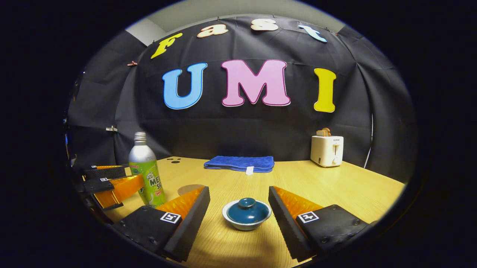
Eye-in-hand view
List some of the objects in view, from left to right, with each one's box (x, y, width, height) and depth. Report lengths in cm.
1. blue letter: [162, 63, 45, 46], 64.1 cm
2. round brown coaster: [177, 184, 28, 11], 31.6 cm
3. blue towel: [204, 156, 70, 17], 55.8 cm
4. pink letter: [221, 60, 70, 46], 56.1 cm
5. teal lidded bowl: [222, 198, 49, 33], 14.1 cm
6. white toaster: [310, 136, 34, 31], 46.8 cm
7. yellow letter: [314, 68, 22, 45], 48.7 cm

